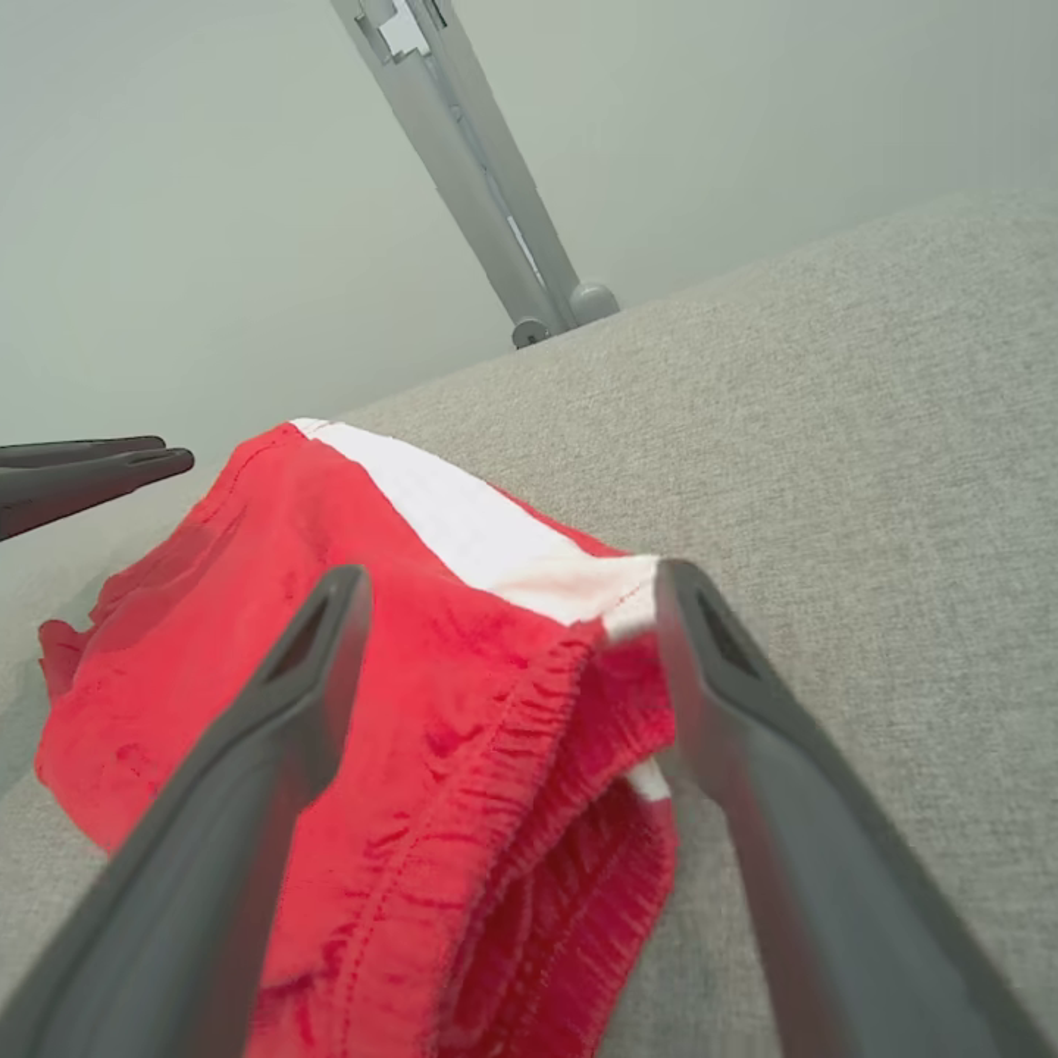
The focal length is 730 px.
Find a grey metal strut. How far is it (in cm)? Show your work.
Position in the image: (487, 191)
Opposite edges: (431, 179), (511, 136)
Apparent span = sqrt((511 - 431)**2 + (179 - 136)**2) = 91 px
True span ~ 6.6 cm
Depth = focal length * true span / apparent span = 730 * 6.6 / 91 = 52.9 cm
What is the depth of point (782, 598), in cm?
18.0
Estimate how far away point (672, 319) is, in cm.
29.1
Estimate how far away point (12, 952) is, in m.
0.232
